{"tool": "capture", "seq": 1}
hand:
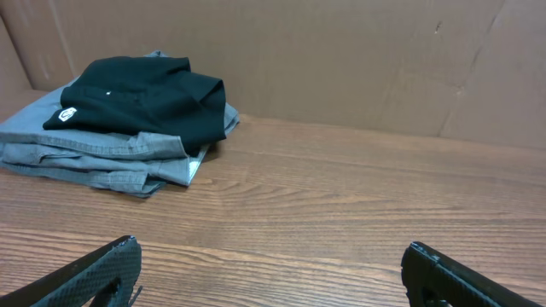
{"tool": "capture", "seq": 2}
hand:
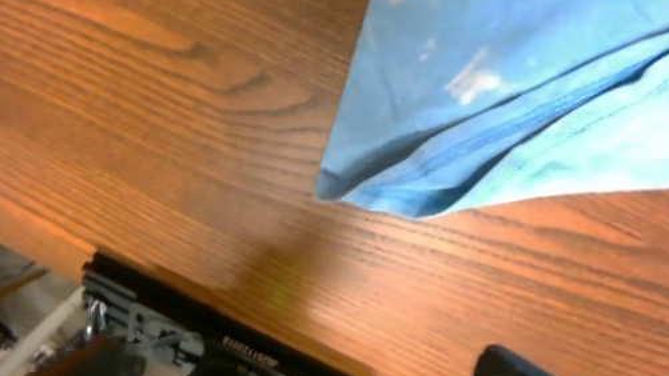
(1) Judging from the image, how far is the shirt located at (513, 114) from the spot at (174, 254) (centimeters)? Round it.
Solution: 25 centimetres
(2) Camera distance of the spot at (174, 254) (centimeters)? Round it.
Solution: 32 centimetres
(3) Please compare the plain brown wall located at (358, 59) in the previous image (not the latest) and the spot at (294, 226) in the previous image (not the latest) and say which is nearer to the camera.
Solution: the spot at (294, 226) in the previous image (not the latest)
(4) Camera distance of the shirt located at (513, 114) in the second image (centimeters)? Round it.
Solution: 21 centimetres
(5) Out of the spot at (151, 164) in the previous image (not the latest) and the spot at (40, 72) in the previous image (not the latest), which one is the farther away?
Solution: the spot at (40, 72) in the previous image (not the latest)
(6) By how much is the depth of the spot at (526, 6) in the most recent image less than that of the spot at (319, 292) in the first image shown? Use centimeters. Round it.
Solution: 8 centimetres
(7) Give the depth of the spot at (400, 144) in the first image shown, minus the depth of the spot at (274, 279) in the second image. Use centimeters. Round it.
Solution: 26 centimetres
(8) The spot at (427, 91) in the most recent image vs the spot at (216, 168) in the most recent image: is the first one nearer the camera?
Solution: yes
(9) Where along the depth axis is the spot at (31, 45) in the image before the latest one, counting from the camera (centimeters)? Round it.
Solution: 55 centimetres
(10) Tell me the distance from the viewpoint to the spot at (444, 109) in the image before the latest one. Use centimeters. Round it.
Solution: 59 centimetres
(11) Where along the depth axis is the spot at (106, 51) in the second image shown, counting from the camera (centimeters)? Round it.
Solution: 24 centimetres
